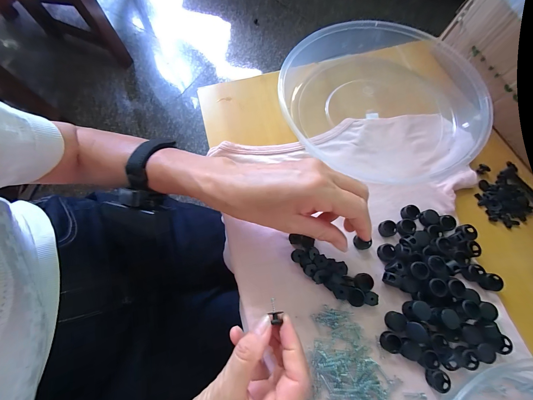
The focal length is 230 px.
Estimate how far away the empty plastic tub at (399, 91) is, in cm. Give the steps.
Edges: (279, 101), (492, 102)
Actual size ~ 27.2 cm
Apparent size = sqrt((492 - 279)**2 + (102 - 101)**2) = 213 px
Distance from the camera = focal length * actual size / apparent size = 230 * 27.2 / 213 = 29.4 cm
